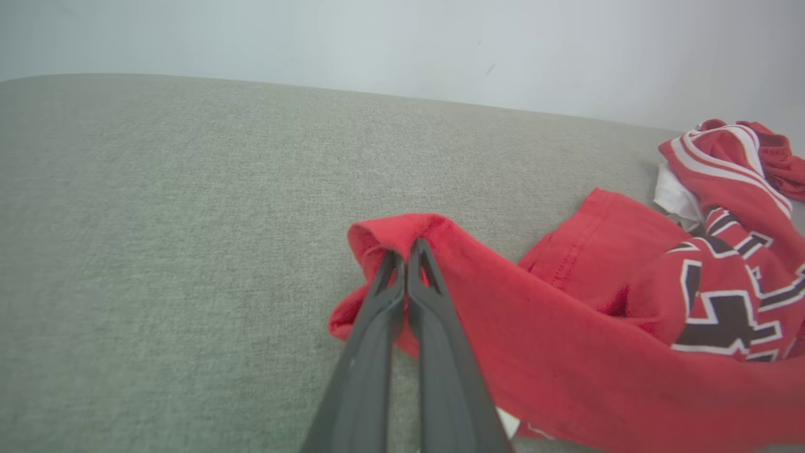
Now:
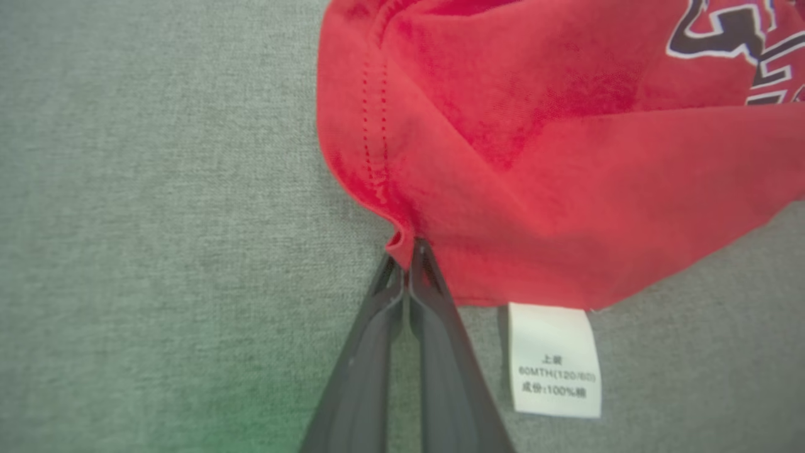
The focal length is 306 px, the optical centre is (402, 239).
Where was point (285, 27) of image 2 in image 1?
[271, 325]
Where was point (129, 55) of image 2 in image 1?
[91, 386]
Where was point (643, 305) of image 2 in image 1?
out of view
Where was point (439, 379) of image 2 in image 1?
on the gripper
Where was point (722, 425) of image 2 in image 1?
out of view
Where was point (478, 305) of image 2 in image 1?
out of view
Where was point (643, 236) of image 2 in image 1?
out of view
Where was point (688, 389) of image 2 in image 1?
out of view
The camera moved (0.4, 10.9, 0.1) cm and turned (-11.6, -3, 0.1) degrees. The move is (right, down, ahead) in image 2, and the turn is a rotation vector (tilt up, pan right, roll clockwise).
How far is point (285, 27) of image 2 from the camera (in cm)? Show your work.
Match in image 1: (271, 325)
Lens distortion: small
Corrected for the turn = (271, 325) rotated by (11.6, 3, -0.1) degrees = (294, 260)
Shift in y = 260 - 27 = 233 px
Pixels from centre = 260 - 239 = 21 px
Depth = (focal length × move down - pixels from centre × move ahead) / shift = (306 × 10.9 - 21 × 0.1) / 233 = (3335.4 - 2.1) / 233 = 3333.3 / 233 = 14.3 cm
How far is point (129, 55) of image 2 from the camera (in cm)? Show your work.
Match in image 1: (91, 386)
Lens distortion: too large to triangulate
Depth ≈ 12.1 cm
